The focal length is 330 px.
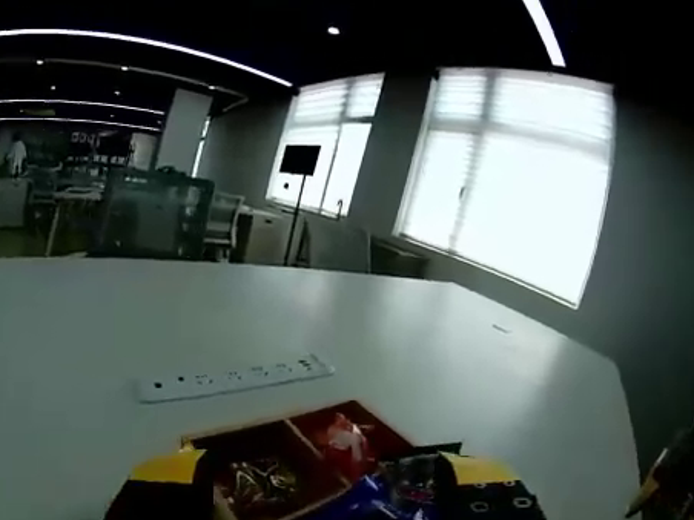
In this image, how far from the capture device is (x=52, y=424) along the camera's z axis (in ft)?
0.586

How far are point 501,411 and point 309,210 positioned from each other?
3.500 metres

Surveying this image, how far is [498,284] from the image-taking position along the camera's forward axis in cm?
223.4

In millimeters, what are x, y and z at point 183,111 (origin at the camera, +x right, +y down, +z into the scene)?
(-2579, -2561, 4415)

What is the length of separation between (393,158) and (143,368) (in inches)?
117.32

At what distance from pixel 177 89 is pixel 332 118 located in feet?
9.229

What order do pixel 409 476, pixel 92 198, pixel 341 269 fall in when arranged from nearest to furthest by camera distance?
pixel 409 476
pixel 341 269
pixel 92 198

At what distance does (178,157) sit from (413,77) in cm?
378.5

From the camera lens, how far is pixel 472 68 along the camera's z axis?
2.474m

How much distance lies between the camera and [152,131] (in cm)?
459.4

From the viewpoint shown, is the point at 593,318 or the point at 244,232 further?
the point at 244,232

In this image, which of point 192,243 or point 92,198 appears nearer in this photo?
point 192,243

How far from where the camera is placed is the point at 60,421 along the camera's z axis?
188mm

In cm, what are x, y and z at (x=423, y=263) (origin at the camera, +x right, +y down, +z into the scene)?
(63.6, 1.6, 265.2)

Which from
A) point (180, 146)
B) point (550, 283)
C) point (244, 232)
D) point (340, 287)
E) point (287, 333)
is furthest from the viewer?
point (180, 146)

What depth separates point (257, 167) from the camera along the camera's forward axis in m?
4.619

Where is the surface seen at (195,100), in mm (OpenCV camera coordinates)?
(-2407, -2768, 4486)

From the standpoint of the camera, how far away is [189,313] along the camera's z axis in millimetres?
529

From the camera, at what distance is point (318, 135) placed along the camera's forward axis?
3.847 meters

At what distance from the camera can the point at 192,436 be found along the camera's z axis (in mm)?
205

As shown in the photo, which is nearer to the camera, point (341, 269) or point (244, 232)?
point (341, 269)

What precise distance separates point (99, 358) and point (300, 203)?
3292mm

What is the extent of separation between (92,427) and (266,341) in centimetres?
32.9
